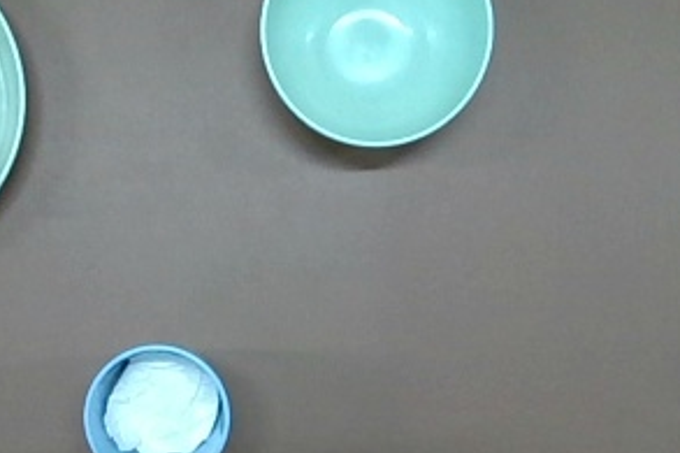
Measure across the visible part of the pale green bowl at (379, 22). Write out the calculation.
True size ≈ 13.6 cm
Edge pixels: (261, 27), (493, 27)
Apparent size = 493 - 261 = 232 px
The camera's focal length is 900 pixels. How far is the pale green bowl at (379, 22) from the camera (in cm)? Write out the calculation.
Distance = focal length * true size / apparent size = 900 * 13.6 / 232 = 52.8 cm
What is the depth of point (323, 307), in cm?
58.1
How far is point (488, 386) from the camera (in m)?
0.586
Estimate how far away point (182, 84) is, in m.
0.568
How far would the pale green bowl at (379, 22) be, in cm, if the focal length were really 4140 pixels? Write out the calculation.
Distance = focal length * true size / apparent size = 4140 * 13.6 / 232 = 242.7 cm
